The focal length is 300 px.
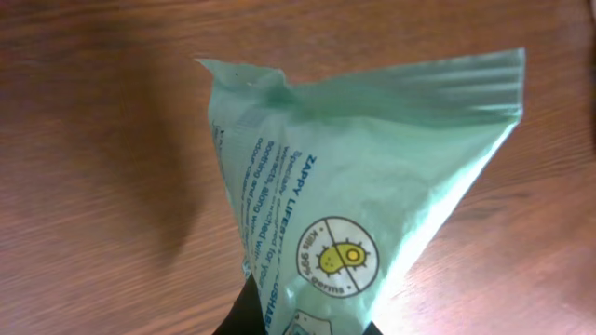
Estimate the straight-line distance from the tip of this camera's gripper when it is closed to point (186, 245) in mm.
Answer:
85

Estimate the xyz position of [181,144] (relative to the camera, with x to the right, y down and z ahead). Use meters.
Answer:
(-0.056, -0.011, 0.147)

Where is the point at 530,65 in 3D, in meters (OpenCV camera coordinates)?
(0.181, -0.078, 0.230)

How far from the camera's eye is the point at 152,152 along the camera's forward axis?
143 mm

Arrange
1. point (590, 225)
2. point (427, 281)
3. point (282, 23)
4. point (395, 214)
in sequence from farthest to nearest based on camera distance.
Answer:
1. point (590, 225)
2. point (427, 281)
3. point (282, 23)
4. point (395, 214)

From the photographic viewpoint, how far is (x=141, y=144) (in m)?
0.141

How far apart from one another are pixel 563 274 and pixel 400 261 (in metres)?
0.370

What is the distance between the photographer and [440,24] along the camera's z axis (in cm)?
19.1

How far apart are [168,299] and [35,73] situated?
120 millimetres

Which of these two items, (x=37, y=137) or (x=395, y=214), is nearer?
(x=395, y=214)

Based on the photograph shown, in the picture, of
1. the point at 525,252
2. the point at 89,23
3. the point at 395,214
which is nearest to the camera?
the point at 395,214

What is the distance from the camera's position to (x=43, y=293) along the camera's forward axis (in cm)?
13.7

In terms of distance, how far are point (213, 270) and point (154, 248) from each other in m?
0.034

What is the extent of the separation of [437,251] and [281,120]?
0.204m

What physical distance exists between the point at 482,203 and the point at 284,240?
23.0 cm

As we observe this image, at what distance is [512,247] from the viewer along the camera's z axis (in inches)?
10.46

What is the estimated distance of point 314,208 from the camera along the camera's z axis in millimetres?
64

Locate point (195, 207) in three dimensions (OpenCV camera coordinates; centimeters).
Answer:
(-5.2, 2.1, 15.5)

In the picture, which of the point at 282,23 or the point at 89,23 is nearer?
the point at 89,23

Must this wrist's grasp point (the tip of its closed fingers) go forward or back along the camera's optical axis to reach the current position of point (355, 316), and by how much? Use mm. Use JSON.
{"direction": "back", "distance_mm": 36}

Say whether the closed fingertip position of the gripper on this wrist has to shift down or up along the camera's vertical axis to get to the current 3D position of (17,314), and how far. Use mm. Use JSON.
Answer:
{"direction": "down", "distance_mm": 31}

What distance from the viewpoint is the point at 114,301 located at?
5.87 inches

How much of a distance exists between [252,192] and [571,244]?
37.6 cm

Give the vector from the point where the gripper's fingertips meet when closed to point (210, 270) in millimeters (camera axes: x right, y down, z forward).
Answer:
(-46, 22, 70)

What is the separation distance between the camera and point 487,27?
0.207 meters

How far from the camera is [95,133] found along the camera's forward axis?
133 millimetres

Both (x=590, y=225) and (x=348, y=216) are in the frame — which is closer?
(x=348, y=216)
